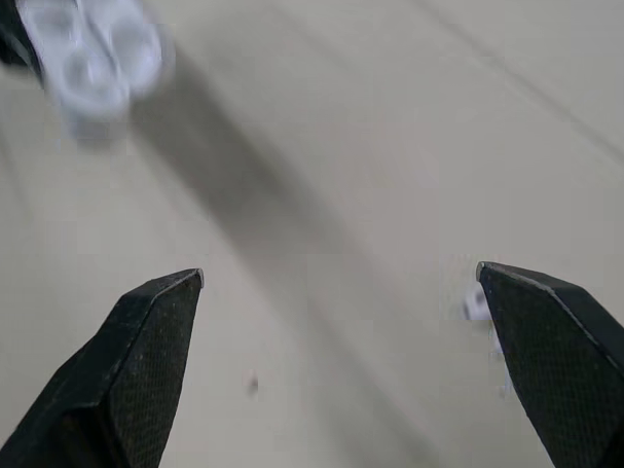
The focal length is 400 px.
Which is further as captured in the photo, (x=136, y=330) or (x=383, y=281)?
(x=383, y=281)

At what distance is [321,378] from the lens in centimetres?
18.8

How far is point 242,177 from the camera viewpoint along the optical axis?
0.819 feet

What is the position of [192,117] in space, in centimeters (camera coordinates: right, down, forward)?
(-8.3, -8.1, 27.7)

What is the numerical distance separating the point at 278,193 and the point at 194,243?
0.057 meters

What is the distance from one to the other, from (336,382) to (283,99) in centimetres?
18.5

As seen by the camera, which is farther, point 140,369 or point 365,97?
point 365,97

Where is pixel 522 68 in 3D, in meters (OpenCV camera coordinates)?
(0.133, -0.104, 0.250)

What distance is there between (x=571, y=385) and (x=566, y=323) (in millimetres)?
10

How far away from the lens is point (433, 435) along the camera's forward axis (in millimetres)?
157

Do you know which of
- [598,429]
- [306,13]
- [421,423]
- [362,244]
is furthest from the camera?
[306,13]

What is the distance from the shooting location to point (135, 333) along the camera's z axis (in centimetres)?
6.5

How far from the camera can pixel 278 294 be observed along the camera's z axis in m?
0.211

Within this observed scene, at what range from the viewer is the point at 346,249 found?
21.7cm

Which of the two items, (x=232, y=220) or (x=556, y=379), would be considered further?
(x=232, y=220)

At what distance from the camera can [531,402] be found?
77 millimetres

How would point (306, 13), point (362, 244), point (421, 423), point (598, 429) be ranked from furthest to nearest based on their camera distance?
point (306, 13) → point (362, 244) → point (421, 423) → point (598, 429)

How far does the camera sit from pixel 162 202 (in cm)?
25.0

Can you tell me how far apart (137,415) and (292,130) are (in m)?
0.219

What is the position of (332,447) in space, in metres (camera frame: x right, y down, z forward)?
(0.009, 0.093, 0.171)

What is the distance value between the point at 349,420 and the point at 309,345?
39mm

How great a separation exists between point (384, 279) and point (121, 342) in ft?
0.519

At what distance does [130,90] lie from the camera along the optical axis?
0.130 m
